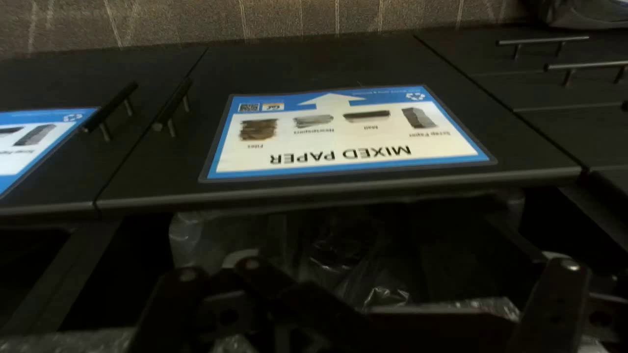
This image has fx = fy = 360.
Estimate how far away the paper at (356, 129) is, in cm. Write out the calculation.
True span ≈ 28.7 cm
Endpoints: (217, 138), (460, 124)
Span in pixels = sqrt((460 - 217)^2 + (138 - 124)^2) = 243 px
Depth = focal length * true span / span in pixels = 360 * 28.7 / 243 = 42.5 cm
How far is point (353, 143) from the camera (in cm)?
39.5
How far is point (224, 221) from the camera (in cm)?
42.0
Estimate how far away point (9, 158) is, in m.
0.394
